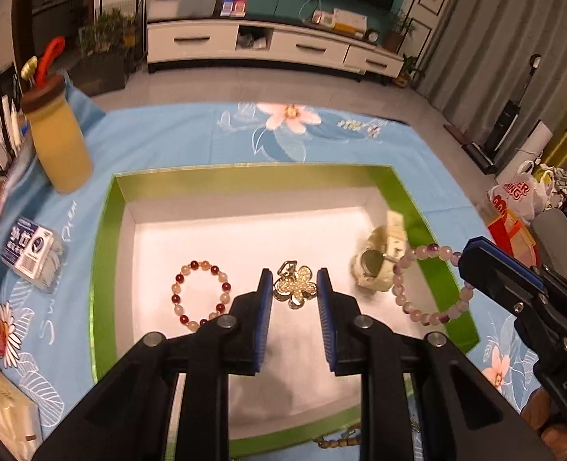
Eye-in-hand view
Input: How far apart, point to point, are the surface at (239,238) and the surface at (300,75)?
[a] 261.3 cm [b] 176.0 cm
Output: b
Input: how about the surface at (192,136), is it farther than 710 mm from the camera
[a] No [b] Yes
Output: a
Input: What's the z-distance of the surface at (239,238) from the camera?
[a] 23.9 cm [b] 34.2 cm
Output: a
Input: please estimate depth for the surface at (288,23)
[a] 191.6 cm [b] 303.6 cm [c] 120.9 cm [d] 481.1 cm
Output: c
